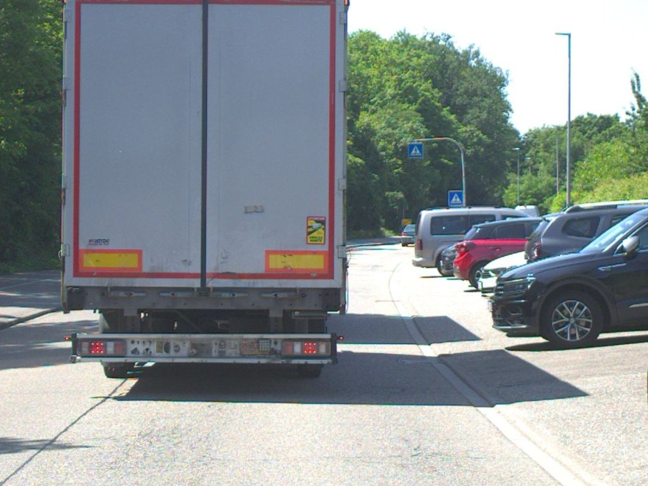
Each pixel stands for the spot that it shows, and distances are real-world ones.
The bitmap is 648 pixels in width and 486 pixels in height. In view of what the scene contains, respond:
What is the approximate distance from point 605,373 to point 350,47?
15.0 ft

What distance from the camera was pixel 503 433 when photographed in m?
15.6

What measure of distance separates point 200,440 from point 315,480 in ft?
7.72

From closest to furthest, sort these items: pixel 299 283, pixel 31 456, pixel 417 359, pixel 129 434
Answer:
pixel 31 456 → pixel 129 434 → pixel 299 283 → pixel 417 359

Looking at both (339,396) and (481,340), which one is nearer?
(339,396)

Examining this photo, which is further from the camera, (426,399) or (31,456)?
(426,399)

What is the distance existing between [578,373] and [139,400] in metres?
4.79

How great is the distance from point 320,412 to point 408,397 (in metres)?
1.95

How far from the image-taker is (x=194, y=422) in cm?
1625

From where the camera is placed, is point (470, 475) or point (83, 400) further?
point (83, 400)

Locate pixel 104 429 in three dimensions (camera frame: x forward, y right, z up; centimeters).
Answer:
(1570, -167, -141)

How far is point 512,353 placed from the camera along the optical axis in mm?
24595

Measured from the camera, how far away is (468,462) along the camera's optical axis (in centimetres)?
1376

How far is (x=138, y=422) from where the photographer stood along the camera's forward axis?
16211 mm

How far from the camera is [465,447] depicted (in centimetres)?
1471

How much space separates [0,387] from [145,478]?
8090mm

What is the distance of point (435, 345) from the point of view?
26.9m

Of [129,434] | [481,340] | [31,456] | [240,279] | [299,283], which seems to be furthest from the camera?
[481,340]

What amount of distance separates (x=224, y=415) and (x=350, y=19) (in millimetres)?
3625

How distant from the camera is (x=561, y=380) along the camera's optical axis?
2021 cm

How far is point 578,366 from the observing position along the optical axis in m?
21.7

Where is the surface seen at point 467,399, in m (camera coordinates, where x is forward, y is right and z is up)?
(18.72, 1.30, -1.41)

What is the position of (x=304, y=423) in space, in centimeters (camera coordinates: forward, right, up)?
(1619, -15, -141)
